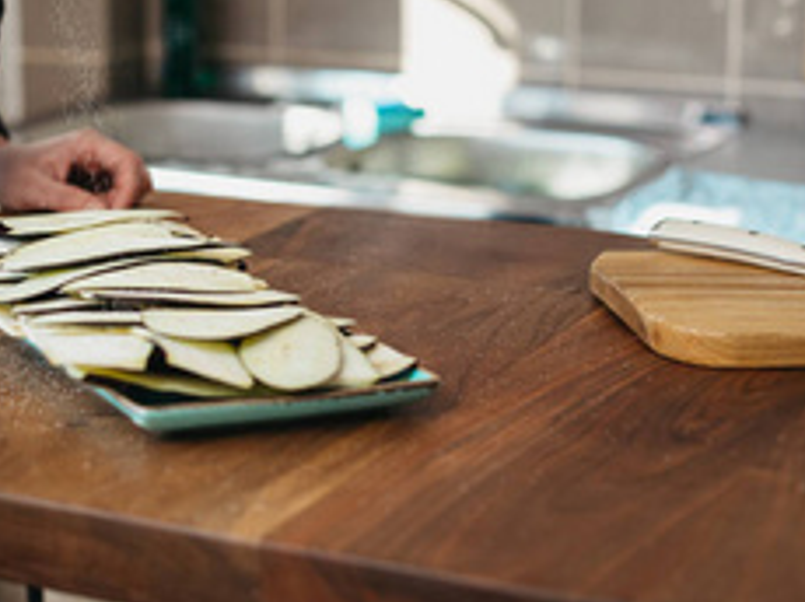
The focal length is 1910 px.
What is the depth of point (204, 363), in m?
0.921
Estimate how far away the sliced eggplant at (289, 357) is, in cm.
93.2
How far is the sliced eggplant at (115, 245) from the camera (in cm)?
110.0
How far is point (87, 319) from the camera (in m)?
0.991
